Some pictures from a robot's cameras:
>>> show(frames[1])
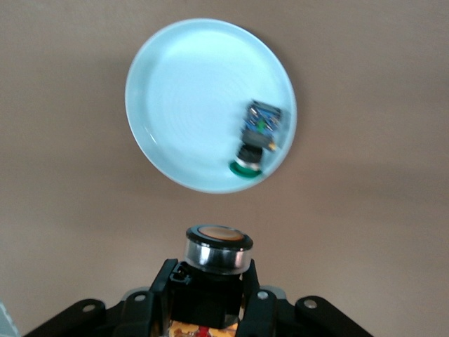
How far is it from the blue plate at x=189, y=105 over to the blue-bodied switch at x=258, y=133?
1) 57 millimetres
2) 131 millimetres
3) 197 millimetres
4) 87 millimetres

4

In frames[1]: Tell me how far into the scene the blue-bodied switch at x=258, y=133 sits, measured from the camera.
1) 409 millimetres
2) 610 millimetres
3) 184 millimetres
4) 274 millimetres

4

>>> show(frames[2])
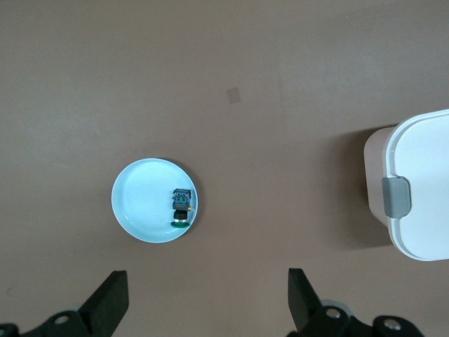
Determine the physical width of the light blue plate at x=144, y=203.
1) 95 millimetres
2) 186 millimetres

2

